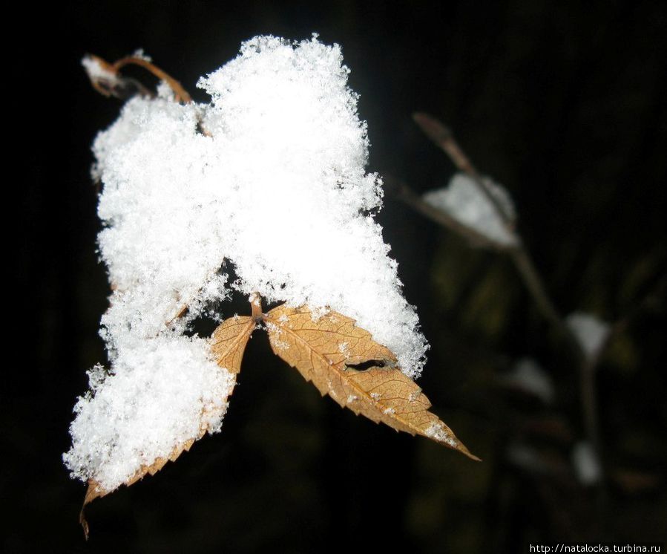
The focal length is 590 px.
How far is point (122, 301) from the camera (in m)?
0.139
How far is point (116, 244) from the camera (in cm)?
14.3
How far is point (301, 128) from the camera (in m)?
0.131
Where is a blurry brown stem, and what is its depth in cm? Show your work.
Position in the image: (458, 159)
Edge pixels: (418, 111), (513, 226)
Apparent size = √((513 − 418)² + (226 − 111)²) = 149 px
True size ≈ 4.7 cm
Depth = focal length × true size / apparent size = 590 × 4.7 / 149 = 18.6 cm
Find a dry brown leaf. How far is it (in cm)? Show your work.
Position in the image: (225, 359)
Edge pixels: (86, 537), (254, 318)
Apparent size = √((254 − 86)² + (537 − 318)²) = 276 px
True size ≈ 6.1 cm
Depth = focal length × true size / apparent size = 590 × 6.1 / 276 = 13.0 cm
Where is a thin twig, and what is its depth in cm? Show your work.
Position in the image: (438, 214)
Edge pixels: (384, 181), (501, 249)
Apparent size = √((501 − 384)² + (249 − 181)²) = 135 px
True size ≈ 4.7 cm
Depth = focal length × true size / apparent size = 590 × 4.7 / 135 = 20.5 cm
